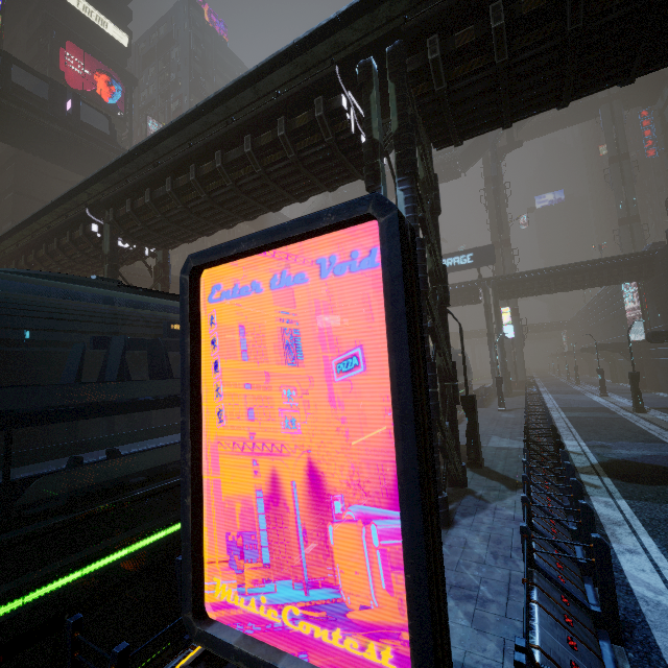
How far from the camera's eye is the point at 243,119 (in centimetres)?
1054

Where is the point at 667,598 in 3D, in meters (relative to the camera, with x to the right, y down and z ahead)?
(4.92, 3.91, 4.93)

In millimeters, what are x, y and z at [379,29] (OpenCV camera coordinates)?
(1148, -7693, 8445)

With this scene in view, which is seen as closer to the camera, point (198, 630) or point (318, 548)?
point (198, 630)

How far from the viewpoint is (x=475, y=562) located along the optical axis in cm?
611

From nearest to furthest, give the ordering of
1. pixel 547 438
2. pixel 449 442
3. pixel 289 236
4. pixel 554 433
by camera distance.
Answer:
pixel 289 236 → pixel 449 442 → pixel 554 433 → pixel 547 438

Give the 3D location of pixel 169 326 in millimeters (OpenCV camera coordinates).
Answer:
(-2524, -120, 5129)

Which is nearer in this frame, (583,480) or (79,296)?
(79,296)

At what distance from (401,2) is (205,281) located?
346 inches

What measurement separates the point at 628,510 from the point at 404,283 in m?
9.50

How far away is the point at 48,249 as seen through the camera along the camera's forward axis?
17.7 meters

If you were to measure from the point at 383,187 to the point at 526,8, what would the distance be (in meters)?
4.35

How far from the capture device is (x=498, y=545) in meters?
6.62

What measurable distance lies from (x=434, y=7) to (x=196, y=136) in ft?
27.2

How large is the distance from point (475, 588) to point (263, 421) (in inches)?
265

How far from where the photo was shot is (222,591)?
3396 millimetres

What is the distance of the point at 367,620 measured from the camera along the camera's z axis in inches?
190

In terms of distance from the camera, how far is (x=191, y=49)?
165ft

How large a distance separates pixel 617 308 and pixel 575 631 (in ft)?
161

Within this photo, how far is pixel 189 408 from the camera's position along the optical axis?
10.8 ft

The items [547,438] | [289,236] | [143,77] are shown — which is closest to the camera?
[289,236]

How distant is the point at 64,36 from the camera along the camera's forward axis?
1417 inches

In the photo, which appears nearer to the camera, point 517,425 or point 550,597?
point 550,597
